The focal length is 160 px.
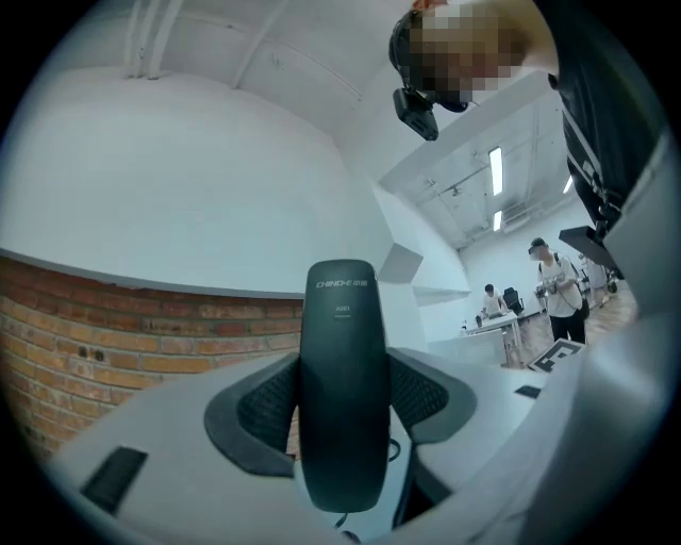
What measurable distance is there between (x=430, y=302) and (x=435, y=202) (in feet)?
5.779

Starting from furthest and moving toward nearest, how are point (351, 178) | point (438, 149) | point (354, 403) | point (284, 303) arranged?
point (351, 178) → point (438, 149) → point (284, 303) → point (354, 403)

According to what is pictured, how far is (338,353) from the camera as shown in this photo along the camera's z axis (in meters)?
0.095

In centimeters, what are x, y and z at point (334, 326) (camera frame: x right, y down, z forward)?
(-0.3, 3.5, 10.1)

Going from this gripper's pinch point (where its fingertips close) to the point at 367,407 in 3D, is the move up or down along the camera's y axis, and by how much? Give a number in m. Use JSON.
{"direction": "down", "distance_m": 0.032}

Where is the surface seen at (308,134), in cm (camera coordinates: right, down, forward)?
(-23.2, -103.7, 98.4)

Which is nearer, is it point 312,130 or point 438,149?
point 438,149

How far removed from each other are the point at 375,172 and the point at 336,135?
0.725m

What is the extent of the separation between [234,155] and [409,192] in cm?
229.4

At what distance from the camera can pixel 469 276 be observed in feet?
13.167

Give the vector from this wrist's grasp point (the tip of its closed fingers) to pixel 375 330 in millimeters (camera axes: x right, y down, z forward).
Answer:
(16, -15, -9)

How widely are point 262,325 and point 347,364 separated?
0.533 metres

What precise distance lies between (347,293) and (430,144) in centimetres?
103.1

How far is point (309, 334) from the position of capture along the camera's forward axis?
0.331 feet

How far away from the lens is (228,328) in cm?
44.9

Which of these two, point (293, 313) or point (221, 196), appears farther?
point (293, 313)

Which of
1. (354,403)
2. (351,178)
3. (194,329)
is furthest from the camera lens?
(351,178)

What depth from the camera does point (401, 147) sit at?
0.771 m

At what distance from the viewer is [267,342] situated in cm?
51.7

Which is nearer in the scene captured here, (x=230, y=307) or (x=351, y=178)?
(x=230, y=307)

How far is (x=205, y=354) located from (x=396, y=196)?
4.349ft

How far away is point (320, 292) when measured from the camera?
0.359ft

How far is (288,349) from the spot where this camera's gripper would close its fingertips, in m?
0.541

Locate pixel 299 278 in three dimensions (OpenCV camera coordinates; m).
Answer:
(-0.137, 0.022, 0.550)

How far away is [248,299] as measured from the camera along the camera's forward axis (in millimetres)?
528

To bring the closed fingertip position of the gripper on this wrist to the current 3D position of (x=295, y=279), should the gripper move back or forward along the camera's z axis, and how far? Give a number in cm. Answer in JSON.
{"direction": "forward", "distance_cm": 42.7}

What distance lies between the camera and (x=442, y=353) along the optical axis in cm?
102.2
